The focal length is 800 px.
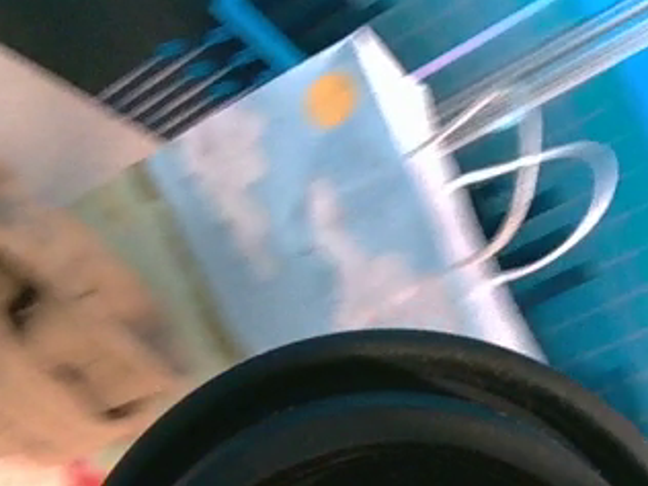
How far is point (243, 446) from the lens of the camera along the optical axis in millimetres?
83

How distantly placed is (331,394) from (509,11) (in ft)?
2.391

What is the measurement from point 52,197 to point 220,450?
0.554 m

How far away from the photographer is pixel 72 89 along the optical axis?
0.698 metres

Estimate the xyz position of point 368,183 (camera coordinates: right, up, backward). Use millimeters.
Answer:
(23, 30, -419)

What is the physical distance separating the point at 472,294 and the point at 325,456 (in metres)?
0.315

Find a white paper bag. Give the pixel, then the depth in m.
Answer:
[327,195], 0.428 m

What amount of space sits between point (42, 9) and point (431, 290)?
15.44 inches

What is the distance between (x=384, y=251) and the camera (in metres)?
0.409

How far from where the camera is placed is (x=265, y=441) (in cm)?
8.3

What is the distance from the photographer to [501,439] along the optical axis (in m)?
0.081

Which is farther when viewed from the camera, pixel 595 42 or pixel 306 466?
pixel 595 42

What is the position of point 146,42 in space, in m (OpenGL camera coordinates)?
(-0.141, 0.159, -0.677)

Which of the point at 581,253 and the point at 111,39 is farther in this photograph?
the point at 581,253

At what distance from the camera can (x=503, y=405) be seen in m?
0.094

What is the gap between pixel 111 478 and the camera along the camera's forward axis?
0.095 meters

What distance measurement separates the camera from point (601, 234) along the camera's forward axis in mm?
770

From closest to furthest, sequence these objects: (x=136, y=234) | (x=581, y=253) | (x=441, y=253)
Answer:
1. (x=441, y=253)
2. (x=136, y=234)
3. (x=581, y=253)
